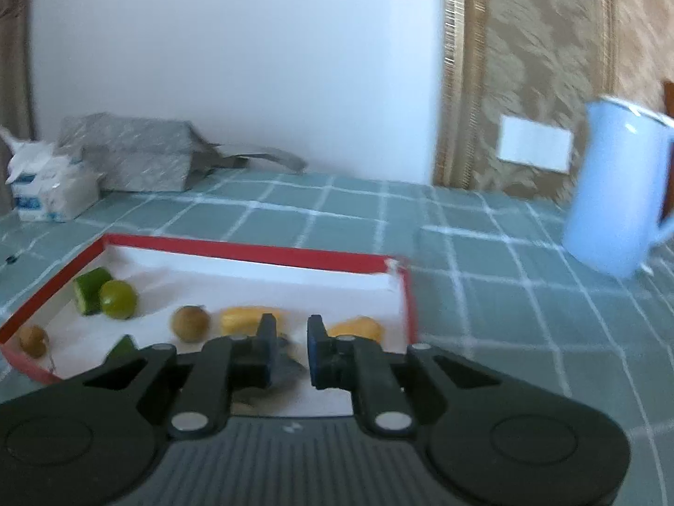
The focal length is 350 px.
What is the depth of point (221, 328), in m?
0.248
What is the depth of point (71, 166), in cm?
45.9
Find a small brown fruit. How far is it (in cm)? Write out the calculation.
Location: (189, 323)
Opposite edges: (190, 305), (190, 343)
Size in the image = 343 − 305 = 38 px
Actual size ≈ 2.9 cm
Depth = focal length × actual size / size in the image = 350 × 2.9 / 38 = 26.7 cm
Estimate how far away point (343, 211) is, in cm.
48.2
